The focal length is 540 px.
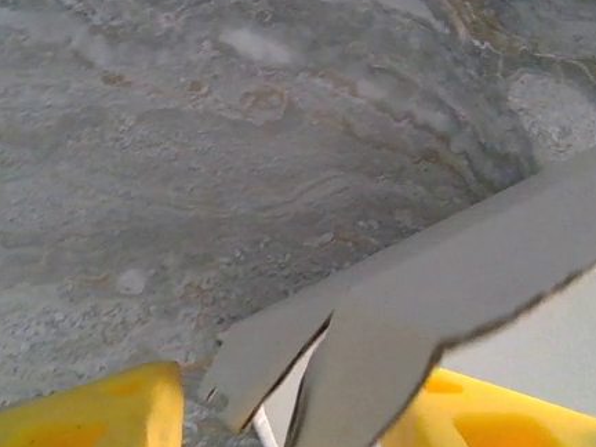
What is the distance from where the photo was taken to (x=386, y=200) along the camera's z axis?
25.5cm

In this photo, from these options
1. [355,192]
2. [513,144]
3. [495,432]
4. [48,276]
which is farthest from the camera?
[513,144]

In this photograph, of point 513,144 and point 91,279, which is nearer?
point 91,279

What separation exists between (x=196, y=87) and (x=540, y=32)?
19.2 cm

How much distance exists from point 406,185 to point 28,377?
18.0cm

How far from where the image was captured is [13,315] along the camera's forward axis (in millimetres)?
199

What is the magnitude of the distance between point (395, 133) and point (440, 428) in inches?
8.01

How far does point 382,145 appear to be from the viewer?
0.256 meters

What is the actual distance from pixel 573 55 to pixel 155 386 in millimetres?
302

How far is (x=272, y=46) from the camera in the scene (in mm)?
238

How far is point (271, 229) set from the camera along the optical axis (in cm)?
23.5

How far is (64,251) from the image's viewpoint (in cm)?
20.6

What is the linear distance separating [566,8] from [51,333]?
0.306 meters

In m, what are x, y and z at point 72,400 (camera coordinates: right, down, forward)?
(-0.032, 0.025, 0.075)

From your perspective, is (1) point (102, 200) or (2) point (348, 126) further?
(2) point (348, 126)

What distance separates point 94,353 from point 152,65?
11.8 centimetres

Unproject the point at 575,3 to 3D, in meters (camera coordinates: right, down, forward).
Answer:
(0.156, -0.123, 0.301)

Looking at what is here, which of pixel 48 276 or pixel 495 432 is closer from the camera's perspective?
pixel 495 432

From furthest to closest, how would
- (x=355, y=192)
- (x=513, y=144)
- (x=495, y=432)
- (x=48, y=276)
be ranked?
(x=513, y=144)
(x=355, y=192)
(x=48, y=276)
(x=495, y=432)

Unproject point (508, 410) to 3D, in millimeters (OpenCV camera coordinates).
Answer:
(27, 24, 73)

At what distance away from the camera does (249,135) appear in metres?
0.233

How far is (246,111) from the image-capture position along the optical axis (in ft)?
0.765

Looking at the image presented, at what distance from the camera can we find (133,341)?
0.214 meters
